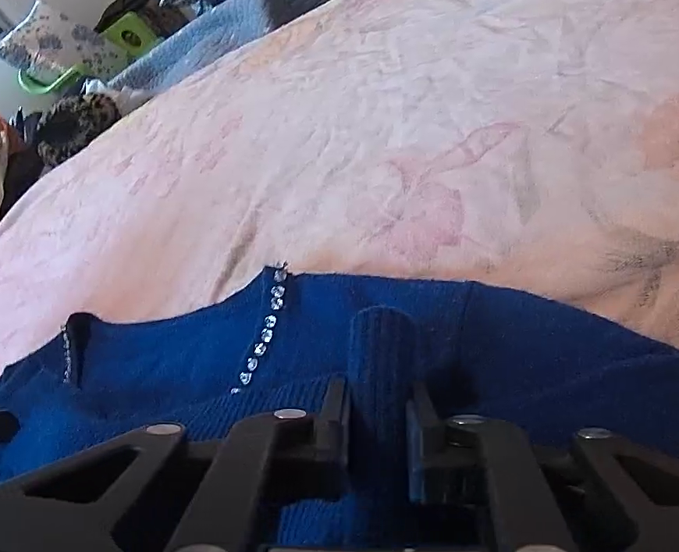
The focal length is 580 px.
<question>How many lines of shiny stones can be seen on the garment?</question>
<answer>Two</answer>
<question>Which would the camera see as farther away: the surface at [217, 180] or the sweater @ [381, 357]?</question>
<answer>The surface at [217, 180].</answer>
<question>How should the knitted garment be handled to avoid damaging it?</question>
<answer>Grip gently, without snagging or stretching it</answer>
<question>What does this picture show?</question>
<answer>A dark gripper holds part of a blue knitted garment with sparkling trim, lying on a pale pink and peach floral cloth, with assorted items in the far corner.</answer>
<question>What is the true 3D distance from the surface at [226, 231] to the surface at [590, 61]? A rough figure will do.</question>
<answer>22 centimeters</answer>
